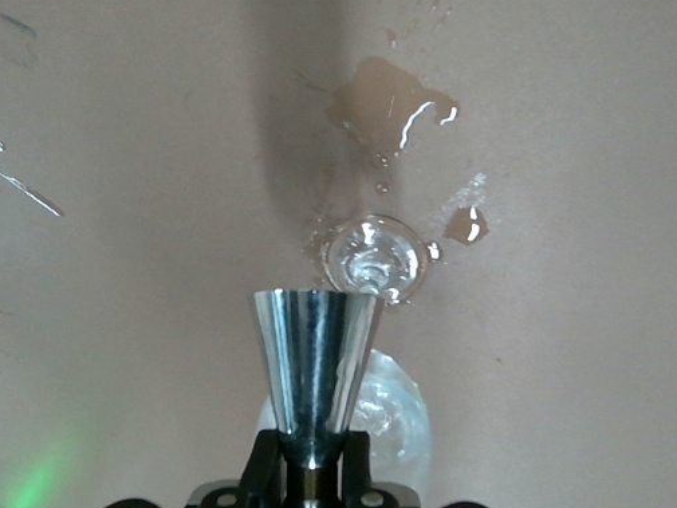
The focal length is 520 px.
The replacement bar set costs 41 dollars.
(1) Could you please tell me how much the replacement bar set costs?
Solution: 41 dollars
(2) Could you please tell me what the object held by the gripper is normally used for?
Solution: Measuring drinks
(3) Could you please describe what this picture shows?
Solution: A black gripper holds a shiny metal jigger over a greyish-beige surface with splashes of liquid and clear, rounded objects on it.
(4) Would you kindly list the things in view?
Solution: A metal jigger, a black gripper, clear rounded objects and splashes of liquid on a greyish-beige surface are in view.
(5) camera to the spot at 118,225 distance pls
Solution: I'd say 36.0 cm.
